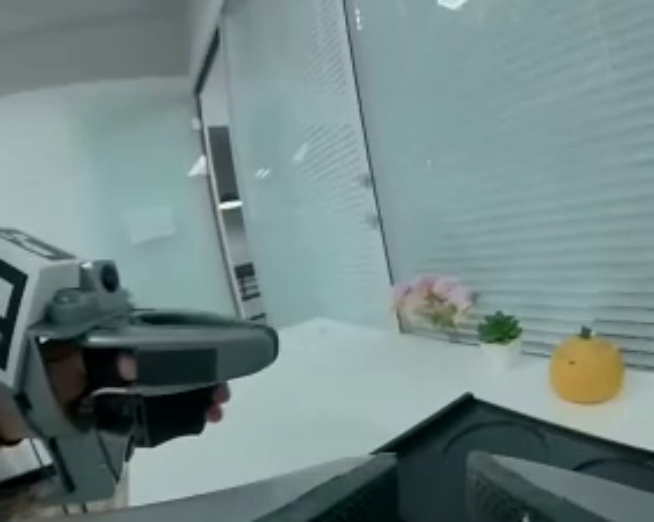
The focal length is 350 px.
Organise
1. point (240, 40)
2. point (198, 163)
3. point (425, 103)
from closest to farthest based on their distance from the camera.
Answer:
point (425, 103) → point (240, 40) → point (198, 163)

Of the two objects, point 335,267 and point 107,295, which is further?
point 335,267

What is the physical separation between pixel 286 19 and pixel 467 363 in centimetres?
124.9

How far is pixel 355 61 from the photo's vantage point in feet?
2.674

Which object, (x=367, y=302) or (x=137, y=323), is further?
(x=367, y=302)

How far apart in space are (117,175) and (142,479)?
2621 millimetres

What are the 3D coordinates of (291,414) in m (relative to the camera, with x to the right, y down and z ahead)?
(-0.065, 0.243, 0.544)

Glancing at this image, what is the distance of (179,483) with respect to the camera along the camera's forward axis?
412mm

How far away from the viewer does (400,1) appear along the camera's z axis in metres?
0.642

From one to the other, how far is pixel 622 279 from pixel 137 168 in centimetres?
297.3

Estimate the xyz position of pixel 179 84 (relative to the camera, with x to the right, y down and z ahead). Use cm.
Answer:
(-125.1, -142.8, 277.6)

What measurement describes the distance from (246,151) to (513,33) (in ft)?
4.876

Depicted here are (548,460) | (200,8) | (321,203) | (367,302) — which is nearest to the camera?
(548,460)

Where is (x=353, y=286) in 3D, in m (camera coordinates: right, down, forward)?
(0.074, 0.072, 0.998)

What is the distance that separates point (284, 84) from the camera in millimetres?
1215

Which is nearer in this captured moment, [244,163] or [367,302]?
[367,302]

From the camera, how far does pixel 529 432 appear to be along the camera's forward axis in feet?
0.754

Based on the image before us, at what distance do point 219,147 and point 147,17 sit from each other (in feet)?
4.320

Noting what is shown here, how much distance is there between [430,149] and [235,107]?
4.969ft

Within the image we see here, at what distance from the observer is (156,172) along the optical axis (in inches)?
104.76

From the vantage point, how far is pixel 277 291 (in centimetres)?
170.8

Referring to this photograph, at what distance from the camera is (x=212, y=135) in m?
2.877

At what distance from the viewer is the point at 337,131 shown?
92.6 cm
